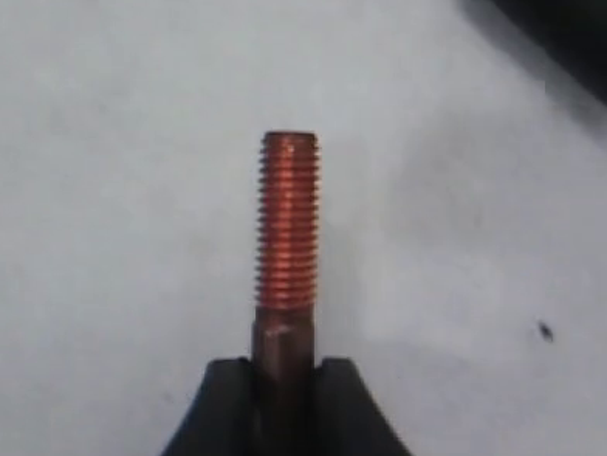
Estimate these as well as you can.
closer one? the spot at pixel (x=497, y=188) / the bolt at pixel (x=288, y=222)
The bolt at pixel (x=288, y=222).
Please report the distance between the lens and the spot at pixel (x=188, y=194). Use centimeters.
13.2 centimeters.
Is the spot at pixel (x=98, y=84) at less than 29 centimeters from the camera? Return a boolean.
True
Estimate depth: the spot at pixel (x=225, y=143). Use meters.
0.132 meters.
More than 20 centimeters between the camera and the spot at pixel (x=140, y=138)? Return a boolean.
False
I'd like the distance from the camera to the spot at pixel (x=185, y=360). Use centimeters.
13.6 centimeters.
